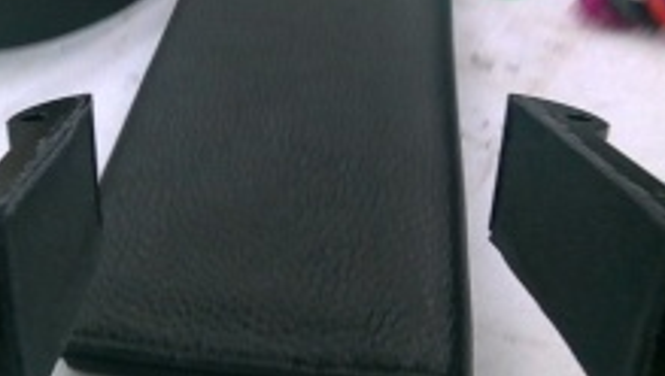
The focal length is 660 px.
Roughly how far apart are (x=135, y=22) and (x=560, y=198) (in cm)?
20.5

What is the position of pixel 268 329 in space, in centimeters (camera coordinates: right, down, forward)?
(-1.4, 3.1, 14.7)

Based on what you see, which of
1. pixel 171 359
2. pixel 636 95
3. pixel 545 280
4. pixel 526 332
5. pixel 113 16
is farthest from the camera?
pixel 113 16

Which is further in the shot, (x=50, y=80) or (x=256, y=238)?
(x=50, y=80)

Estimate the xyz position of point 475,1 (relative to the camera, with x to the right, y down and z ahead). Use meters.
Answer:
(0.053, -0.070, 0.252)

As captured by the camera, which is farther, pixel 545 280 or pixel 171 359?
pixel 171 359

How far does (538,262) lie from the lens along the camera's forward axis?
0.102m

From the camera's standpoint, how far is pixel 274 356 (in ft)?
0.469

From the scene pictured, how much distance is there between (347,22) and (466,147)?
0.055 m

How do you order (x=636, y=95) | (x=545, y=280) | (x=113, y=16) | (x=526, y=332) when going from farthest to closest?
1. (x=113, y=16)
2. (x=636, y=95)
3. (x=526, y=332)
4. (x=545, y=280)

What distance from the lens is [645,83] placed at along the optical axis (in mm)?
219

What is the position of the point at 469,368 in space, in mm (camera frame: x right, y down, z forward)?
(27, 37, 144)

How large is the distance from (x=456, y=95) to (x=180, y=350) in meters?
0.109

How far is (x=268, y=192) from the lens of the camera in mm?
171

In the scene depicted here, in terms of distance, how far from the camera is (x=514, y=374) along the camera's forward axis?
0.159 m

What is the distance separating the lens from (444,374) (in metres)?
0.140

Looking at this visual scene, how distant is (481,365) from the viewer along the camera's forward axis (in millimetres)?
161

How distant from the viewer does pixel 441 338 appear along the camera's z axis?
0.475 ft

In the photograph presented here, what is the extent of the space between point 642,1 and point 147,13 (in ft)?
0.593

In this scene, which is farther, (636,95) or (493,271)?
(636,95)

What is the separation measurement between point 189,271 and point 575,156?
0.095 metres

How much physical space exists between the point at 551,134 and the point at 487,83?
0.128 meters

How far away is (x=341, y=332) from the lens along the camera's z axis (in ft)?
0.478
